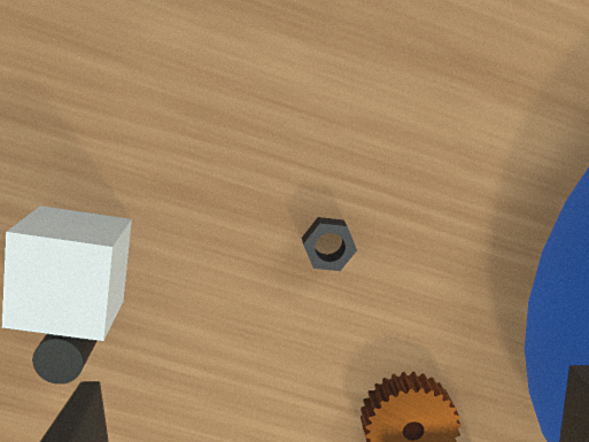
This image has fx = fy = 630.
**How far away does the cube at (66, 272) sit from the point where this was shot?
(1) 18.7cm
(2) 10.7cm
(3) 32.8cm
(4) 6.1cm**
(1) 18.7cm

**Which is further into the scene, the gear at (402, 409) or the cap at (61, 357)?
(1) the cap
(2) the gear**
(2) the gear

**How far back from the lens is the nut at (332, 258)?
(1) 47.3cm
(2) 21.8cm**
(2) 21.8cm

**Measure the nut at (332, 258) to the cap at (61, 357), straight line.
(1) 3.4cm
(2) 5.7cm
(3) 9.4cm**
(3) 9.4cm

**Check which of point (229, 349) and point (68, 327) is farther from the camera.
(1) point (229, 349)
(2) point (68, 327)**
(1) point (229, 349)

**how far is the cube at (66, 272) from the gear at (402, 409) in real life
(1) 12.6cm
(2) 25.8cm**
(1) 12.6cm

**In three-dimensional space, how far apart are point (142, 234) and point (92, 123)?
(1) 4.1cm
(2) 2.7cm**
(1) 4.1cm

